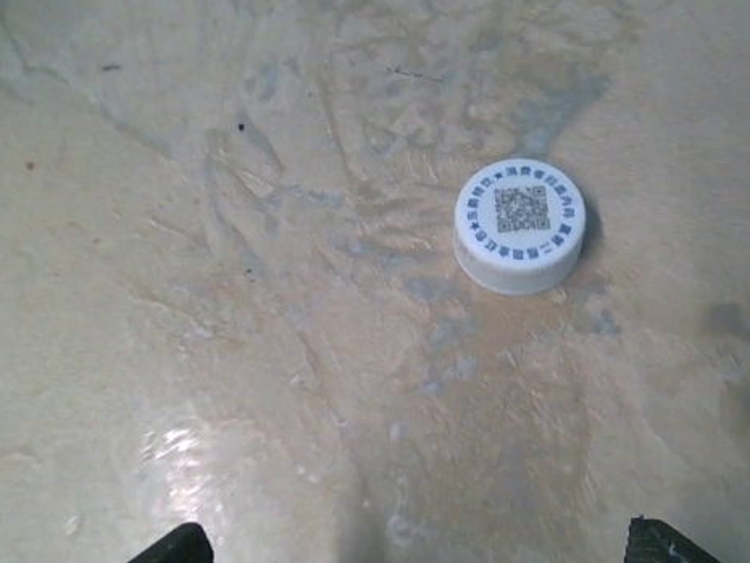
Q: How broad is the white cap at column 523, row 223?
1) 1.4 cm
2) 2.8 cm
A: 2) 2.8 cm
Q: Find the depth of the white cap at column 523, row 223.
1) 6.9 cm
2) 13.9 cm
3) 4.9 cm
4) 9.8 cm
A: 2) 13.9 cm
